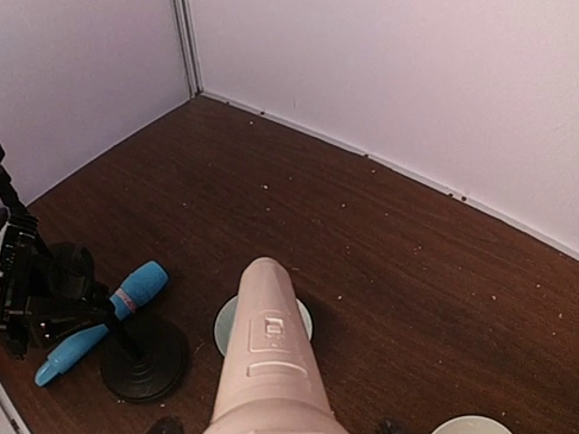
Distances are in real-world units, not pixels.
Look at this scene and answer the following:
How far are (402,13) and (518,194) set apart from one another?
0.351 metres

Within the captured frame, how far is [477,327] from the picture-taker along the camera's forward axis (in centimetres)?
48.7

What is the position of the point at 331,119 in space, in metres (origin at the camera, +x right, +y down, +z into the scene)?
(0.083, -0.193, 0.785)

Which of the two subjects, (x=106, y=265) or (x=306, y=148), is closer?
(x=106, y=265)

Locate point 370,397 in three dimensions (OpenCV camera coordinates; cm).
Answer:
(9.5, 20.9, 43.1)

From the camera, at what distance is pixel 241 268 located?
1.876 feet

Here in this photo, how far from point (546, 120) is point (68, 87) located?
0.871m

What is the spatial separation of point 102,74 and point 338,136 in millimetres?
519

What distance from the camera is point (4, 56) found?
0.570 meters

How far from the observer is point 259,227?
626mm

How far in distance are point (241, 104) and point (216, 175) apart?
0.261m

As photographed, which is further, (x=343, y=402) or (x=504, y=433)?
(x=343, y=402)

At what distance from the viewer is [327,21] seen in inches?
25.89

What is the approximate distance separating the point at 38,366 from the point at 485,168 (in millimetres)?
750

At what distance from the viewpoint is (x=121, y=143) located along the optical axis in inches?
32.02

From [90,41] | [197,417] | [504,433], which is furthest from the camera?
[90,41]

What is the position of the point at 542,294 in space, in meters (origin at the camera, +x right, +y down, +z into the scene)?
(0.380, 0.114, 0.516)

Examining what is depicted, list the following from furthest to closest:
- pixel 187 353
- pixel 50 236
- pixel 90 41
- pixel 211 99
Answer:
pixel 211 99, pixel 90 41, pixel 50 236, pixel 187 353

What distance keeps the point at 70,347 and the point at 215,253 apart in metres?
0.250

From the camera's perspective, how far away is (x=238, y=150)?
2.543 ft

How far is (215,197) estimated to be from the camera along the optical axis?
0.679 meters

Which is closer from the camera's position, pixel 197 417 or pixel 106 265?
pixel 197 417

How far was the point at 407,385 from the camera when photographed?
1.437 ft
